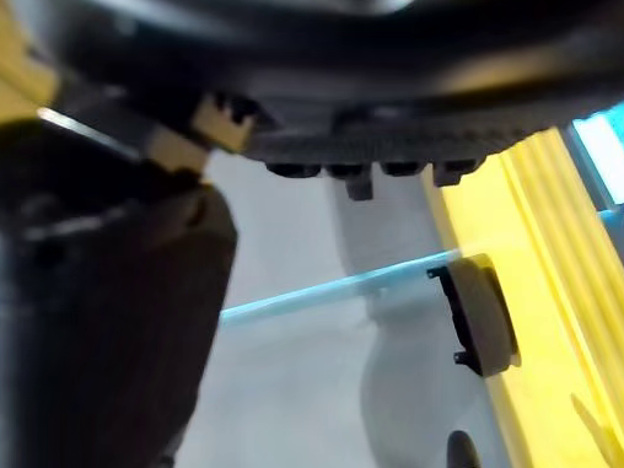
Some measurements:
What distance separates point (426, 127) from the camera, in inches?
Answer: 2.4 in
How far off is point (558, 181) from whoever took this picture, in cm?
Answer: 24.0 cm
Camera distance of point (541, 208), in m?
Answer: 0.240 m
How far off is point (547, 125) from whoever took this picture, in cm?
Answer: 6.2 cm
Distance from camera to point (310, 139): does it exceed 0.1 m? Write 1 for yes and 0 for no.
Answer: 0
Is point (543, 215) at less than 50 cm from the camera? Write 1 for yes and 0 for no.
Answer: 1
